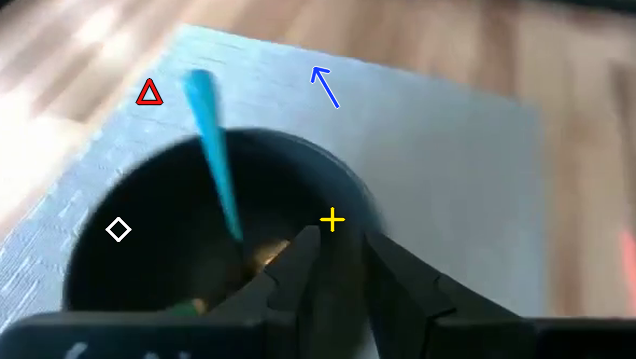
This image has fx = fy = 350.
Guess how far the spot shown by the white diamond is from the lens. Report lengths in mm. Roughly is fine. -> About 177 millimetres from the camera.
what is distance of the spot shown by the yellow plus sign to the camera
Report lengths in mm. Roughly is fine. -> I'd estimate 210 millimetres.
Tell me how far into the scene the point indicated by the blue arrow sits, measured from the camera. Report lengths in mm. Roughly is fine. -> It's about 341 millimetres away.
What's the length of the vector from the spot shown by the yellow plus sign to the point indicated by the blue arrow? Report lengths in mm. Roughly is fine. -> About 186 millimetres, straight-line.
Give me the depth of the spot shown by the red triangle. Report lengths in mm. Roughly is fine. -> The camera is 318 millimetres from the spot shown by the red triangle.
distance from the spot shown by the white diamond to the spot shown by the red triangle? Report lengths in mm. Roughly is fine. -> 185 millimetres
